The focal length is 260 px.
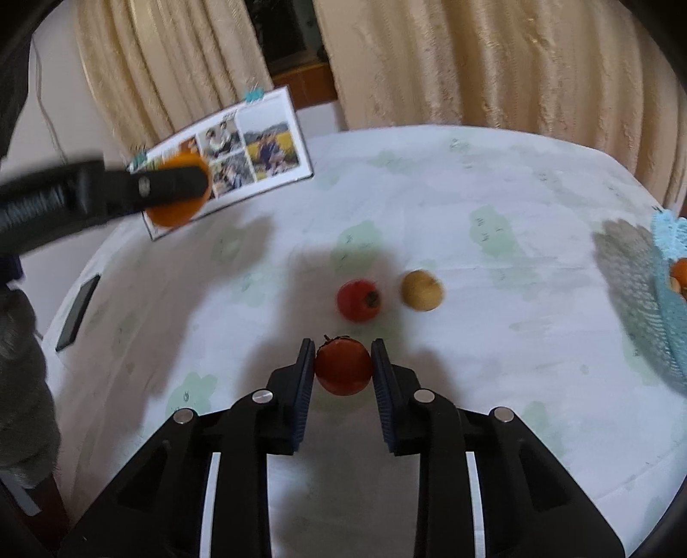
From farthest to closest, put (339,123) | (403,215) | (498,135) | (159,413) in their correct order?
(339,123), (498,135), (403,215), (159,413)

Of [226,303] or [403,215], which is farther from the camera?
[403,215]

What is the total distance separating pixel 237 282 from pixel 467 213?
0.228 m

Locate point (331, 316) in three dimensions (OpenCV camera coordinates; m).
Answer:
(-0.006, 0.025, 0.185)

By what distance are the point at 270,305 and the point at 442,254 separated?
14.3cm

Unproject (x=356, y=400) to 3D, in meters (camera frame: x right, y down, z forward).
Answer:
(0.009, 0.068, 0.140)

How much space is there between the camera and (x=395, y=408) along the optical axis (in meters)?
0.073

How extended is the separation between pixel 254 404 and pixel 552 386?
156 mm

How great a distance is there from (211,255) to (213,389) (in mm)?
170

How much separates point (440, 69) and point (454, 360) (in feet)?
2.224

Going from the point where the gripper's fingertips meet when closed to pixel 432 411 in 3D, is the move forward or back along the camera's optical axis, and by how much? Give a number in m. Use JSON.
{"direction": "back", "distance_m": 0.061}

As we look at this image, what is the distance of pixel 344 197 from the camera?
29.5 cm

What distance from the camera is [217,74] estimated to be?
444 mm

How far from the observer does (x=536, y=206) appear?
0.704ft

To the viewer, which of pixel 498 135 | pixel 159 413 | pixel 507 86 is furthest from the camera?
pixel 507 86

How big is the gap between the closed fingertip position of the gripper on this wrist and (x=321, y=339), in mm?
46

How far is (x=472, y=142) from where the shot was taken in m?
0.334

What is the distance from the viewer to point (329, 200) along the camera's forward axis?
0.297 meters

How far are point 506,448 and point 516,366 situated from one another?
0.097 metres

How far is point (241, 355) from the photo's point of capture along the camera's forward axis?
0.177 metres

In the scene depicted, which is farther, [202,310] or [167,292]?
[167,292]

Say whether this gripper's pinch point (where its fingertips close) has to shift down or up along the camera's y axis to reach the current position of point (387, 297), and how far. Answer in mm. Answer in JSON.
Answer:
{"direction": "up", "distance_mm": 25}

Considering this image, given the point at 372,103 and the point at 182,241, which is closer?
the point at 182,241

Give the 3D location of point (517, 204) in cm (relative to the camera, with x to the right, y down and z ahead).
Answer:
(18.4, -8.0, 22.3)

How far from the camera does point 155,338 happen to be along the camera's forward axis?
0.208 meters

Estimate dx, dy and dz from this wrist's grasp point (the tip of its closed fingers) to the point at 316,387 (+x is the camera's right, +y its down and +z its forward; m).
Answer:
(-0.016, 0.028, 0.021)

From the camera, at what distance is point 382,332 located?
166 millimetres
